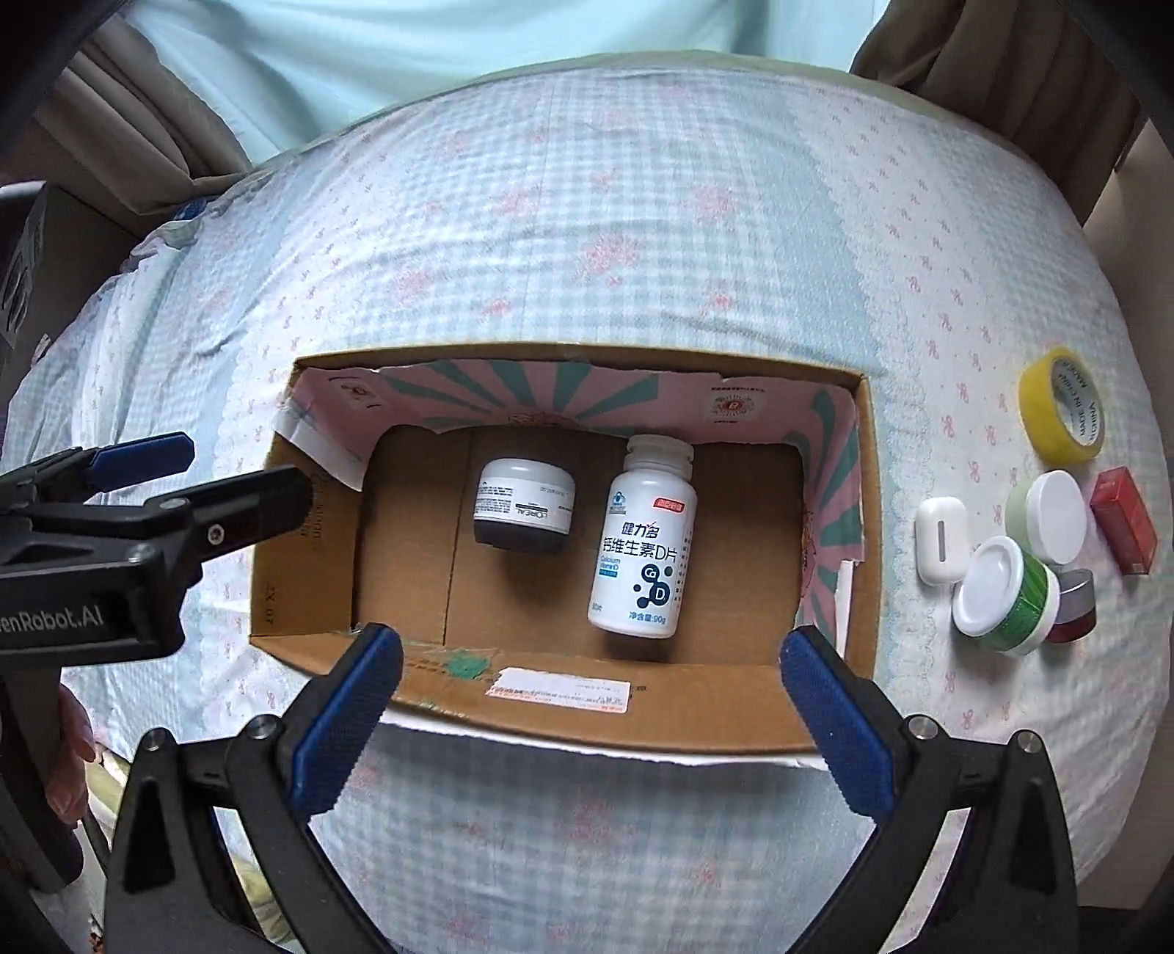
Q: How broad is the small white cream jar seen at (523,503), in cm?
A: ~5.4 cm
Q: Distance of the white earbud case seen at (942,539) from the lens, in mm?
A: ~222 mm
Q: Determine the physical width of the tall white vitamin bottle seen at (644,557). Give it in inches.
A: ~1.8 in
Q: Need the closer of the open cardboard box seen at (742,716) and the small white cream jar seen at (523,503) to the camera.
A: the open cardboard box
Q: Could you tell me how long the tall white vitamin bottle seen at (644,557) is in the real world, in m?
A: ~0.106 m
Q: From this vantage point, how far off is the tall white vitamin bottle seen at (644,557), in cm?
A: ~22.1 cm
